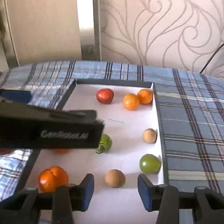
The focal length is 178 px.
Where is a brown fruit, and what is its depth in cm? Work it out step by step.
Position in the image: (115, 178)
Edge pixels: (104, 178), (125, 178)
Span in the image = 125 − 104 = 21 px
True span ≈ 2.6 cm
Depth = focal length × true span ÷ span in the image = 178 × 2.6 ÷ 21 = 22.0 cm
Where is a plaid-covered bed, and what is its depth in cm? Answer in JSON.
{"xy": [208, 121], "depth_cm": 32.8}
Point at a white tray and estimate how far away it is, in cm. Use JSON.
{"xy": [112, 207], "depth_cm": 20.8}
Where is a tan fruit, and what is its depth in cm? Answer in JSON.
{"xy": [149, 135], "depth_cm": 27.3}
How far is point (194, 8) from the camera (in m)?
0.428
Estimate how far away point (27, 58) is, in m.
0.586
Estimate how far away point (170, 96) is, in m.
0.390
